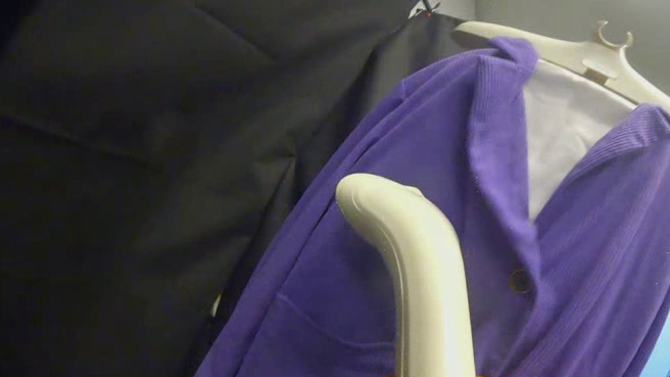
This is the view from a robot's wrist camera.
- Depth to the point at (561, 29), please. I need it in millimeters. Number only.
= 2183
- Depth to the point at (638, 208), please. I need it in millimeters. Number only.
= 197
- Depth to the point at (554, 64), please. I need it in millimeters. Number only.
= 295
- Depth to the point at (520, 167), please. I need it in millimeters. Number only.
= 258
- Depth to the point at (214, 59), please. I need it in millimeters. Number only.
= 672
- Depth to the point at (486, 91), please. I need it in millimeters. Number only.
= 260
